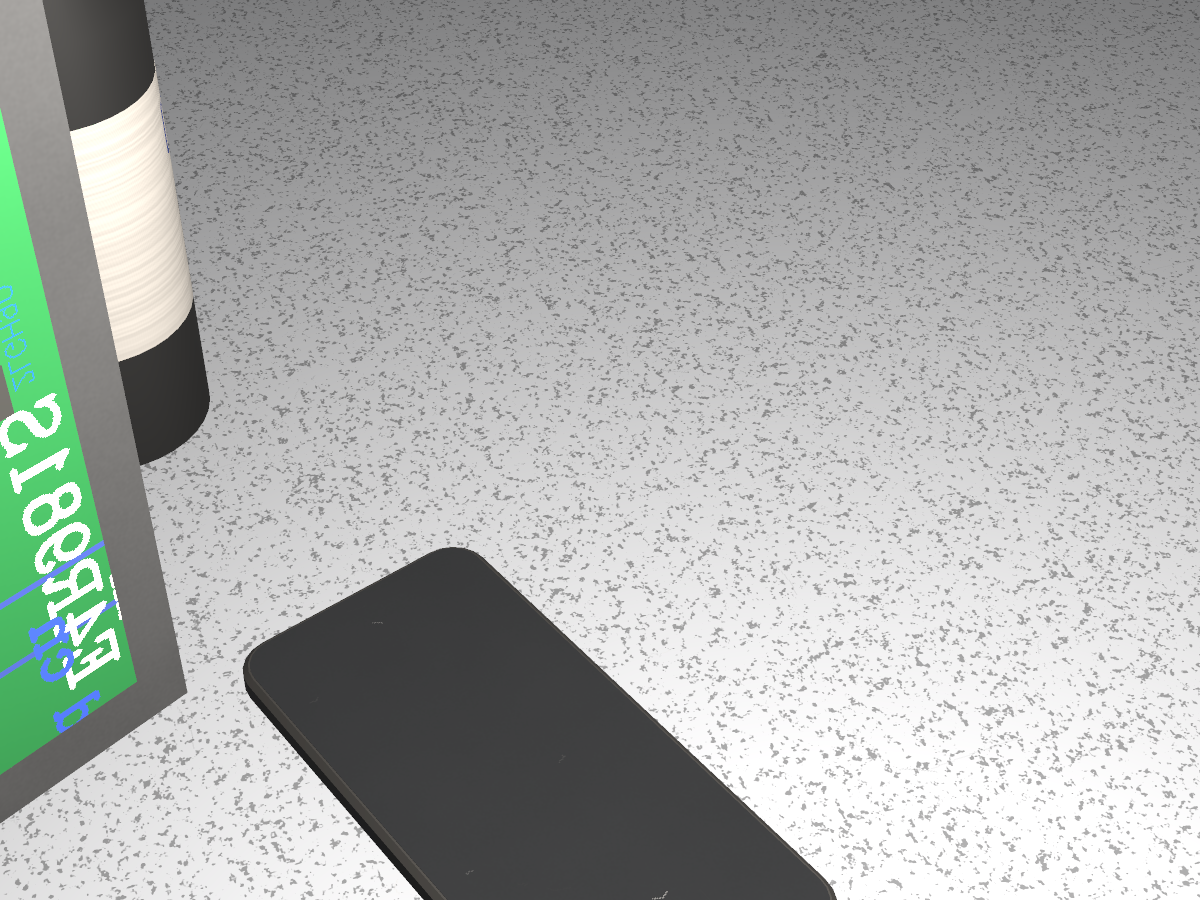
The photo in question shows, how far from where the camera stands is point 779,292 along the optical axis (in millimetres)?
585

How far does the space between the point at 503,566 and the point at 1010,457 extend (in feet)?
0.528

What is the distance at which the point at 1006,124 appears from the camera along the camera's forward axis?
0.670 m

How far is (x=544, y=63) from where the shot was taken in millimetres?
697

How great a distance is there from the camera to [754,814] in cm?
41.4

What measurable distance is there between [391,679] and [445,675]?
14mm

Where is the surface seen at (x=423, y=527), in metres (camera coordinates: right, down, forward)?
(-0.051, 0.022, 0.496)

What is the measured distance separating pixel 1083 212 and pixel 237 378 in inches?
12.17

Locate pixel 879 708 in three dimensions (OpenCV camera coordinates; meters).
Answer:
(0.073, 0.068, 0.450)

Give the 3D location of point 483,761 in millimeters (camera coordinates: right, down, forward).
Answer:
(-29, 77, 423)

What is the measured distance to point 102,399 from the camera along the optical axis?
0.251m

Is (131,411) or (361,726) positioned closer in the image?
(361,726)

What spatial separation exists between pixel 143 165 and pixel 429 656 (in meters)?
0.152

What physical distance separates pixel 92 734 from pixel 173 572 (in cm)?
19.9

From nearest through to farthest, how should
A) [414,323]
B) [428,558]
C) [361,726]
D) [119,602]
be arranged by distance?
1. [119,602]
2. [361,726]
3. [428,558]
4. [414,323]

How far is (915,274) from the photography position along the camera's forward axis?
0.594m

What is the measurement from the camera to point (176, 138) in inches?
25.52

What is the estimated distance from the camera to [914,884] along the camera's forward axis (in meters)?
0.409

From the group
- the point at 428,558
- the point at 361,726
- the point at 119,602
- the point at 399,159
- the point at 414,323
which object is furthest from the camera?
the point at 399,159

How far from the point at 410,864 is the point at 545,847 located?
32mm

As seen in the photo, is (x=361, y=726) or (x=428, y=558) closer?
(x=361, y=726)

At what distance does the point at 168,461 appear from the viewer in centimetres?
51.4

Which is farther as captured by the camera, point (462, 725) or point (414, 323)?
point (414, 323)
